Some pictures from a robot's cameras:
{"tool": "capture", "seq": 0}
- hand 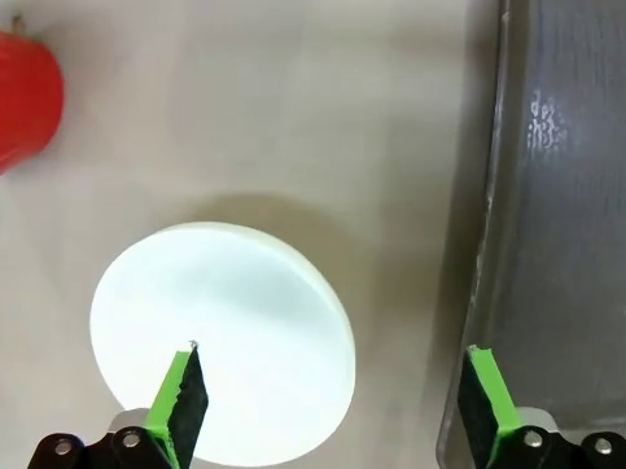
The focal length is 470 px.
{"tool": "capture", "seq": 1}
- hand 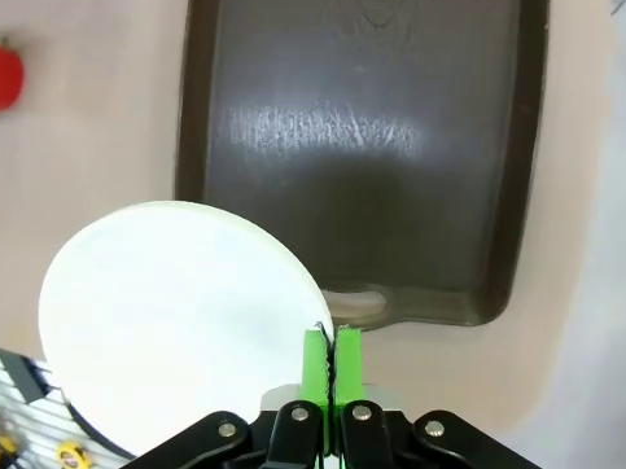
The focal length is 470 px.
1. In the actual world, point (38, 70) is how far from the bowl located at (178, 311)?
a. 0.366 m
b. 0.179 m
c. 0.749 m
a
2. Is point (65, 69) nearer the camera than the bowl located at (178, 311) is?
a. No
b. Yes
a
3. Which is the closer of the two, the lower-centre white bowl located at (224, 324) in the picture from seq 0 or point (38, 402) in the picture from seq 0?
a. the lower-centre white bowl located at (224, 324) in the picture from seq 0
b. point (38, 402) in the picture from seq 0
a
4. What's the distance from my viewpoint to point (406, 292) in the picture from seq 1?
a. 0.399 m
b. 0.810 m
a
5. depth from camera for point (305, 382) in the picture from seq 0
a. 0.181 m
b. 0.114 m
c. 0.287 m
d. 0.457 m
a
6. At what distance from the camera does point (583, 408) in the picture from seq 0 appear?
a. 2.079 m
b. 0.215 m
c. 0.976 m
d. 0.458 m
b
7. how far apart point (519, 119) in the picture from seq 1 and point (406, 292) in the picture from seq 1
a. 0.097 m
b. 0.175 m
b
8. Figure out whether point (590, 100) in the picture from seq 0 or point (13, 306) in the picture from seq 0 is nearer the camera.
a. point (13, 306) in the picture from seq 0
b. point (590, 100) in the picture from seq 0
b
